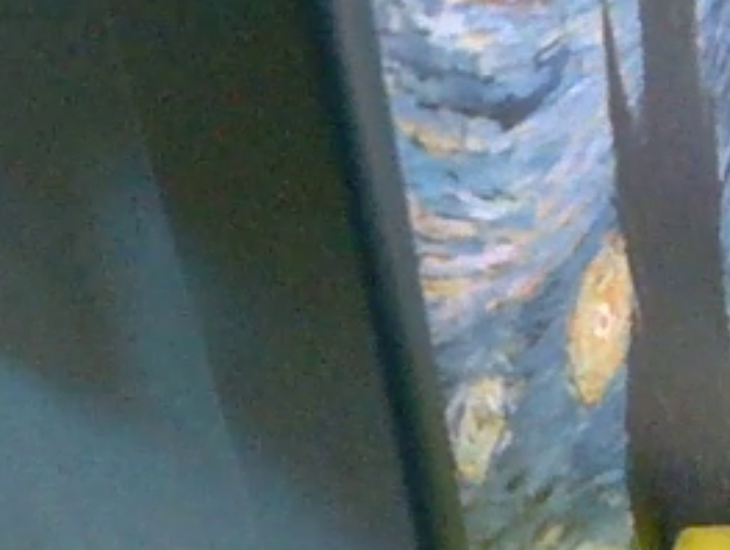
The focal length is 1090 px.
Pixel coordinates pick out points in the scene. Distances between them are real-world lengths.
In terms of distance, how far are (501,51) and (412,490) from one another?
0.03 meters

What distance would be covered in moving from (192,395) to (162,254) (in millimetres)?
12

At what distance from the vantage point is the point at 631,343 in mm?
84

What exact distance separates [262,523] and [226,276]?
0.02m

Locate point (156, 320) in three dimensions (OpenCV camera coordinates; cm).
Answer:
(-1.4, 0.3, 7.5)

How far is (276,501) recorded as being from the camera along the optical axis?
77 millimetres

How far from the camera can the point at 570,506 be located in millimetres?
81

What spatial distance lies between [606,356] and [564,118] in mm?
20

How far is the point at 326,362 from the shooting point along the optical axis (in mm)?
64

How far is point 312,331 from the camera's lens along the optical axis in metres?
0.06

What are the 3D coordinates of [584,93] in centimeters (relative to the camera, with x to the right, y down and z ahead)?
(1.3, -1.1, 6.9)

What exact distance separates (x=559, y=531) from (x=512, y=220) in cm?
2.6

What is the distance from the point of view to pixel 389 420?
0.06m

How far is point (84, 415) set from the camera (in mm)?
92

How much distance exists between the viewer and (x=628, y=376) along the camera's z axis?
0.277ft

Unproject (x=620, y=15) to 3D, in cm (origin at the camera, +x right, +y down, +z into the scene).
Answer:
(1.6, -1.6, 7.1)

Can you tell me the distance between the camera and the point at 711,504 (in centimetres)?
10.7

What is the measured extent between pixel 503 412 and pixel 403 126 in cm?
2.2
